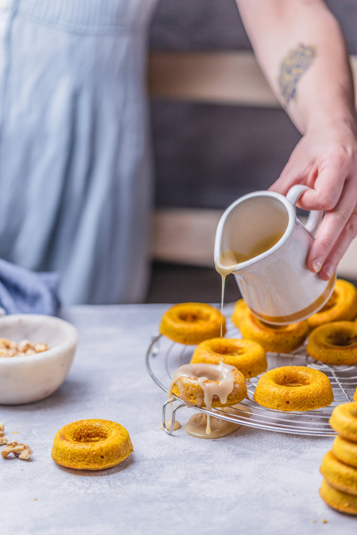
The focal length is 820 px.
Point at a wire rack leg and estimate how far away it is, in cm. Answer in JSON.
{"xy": [172, 415], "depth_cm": 67.0}
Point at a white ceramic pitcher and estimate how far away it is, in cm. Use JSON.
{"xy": [272, 256], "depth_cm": 67.8}
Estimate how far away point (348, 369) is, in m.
0.764
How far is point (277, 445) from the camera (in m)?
0.658
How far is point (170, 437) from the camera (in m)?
0.674
